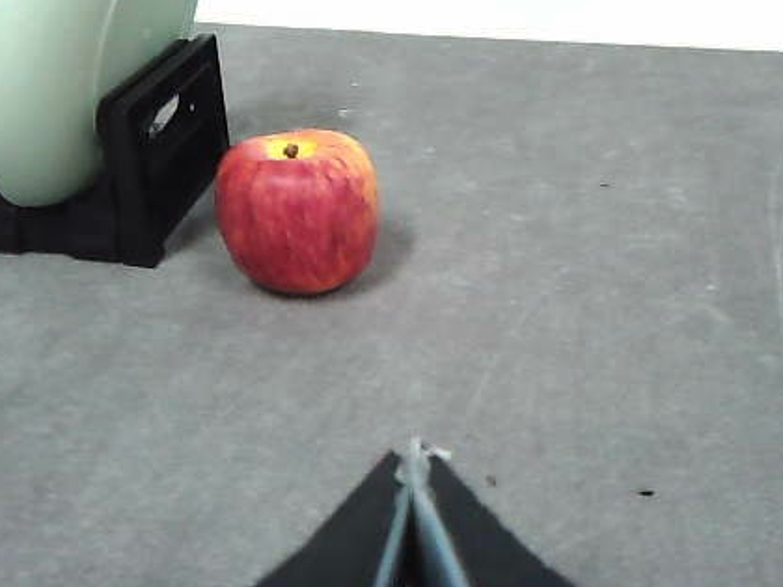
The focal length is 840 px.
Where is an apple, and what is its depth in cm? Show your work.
Position in the image: (299, 209)
Endpoints: (296, 131), (296, 295)
Apparent span = 295 - 131 = 164 px
Real span ≈ 7.4 cm
Depth = focal length × real span / apparent span = 840 × 7.4 / 164 = 37.9 cm
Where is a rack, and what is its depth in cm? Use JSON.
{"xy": [155, 150], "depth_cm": 39.7}
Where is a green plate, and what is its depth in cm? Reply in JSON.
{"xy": [92, 19], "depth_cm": 33.2}
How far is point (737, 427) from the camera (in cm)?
31.2
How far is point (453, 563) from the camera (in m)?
0.092
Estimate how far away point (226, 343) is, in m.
0.351
